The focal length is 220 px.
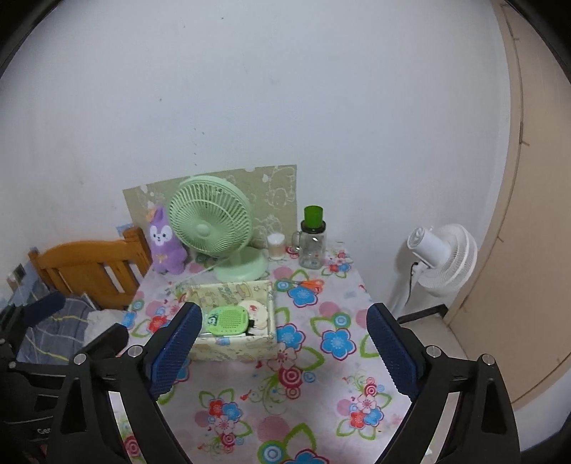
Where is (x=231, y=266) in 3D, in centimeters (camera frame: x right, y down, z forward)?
(-16.0, 6.6, 65.8)

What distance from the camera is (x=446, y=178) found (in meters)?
0.685

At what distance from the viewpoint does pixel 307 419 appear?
307 millimetres

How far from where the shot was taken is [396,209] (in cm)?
74.7

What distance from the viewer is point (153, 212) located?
62.5 centimetres

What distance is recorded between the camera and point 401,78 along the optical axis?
0.473m

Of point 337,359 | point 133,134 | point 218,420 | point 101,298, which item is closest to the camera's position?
point 218,420

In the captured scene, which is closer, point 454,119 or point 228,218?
point 228,218

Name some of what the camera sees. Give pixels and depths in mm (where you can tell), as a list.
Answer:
- cotton-swab jar (276, 246): 680 mm
- white floor fan (443, 257): 633 mm
- purple plush (166, 242): 619 mm
- green desk fan (214, 228): 469 mm
- green-lidded glass jar (313, 239)
- cream patterned box (235, 348): 379 mm

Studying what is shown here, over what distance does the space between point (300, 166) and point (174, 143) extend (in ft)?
1.277

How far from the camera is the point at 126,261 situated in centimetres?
73.4

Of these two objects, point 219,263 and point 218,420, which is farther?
point 219,263

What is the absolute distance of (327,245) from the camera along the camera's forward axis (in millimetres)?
766

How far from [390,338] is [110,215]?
90.0cm

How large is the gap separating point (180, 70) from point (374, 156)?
2.140 feet

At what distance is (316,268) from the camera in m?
0.663

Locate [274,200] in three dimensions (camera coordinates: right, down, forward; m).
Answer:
(-0.031, -0.139, 0.689)

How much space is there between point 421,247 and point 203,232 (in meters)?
0.673
